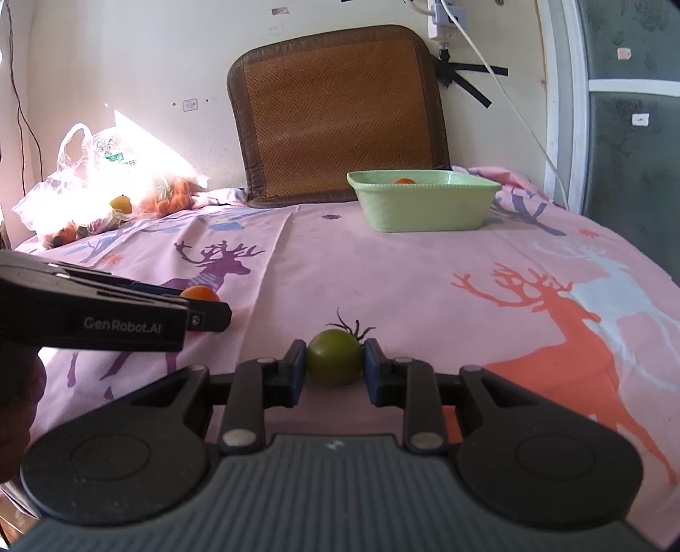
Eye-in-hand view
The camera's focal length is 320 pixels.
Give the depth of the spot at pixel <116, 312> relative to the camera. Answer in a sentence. From where the picture was taken, the spot at pixel <116, 312> is about 9.1cm away.
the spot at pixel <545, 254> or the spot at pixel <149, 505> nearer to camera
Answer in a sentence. Of the two, the spot at pixel <545, 254> and the spot at pixel <149, 505>, the one nearest the camera is the spot at pixel <149, 505>.
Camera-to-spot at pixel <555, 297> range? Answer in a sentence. The distance from the camera to the spot at pixel <555, 297> is 19.8cm.
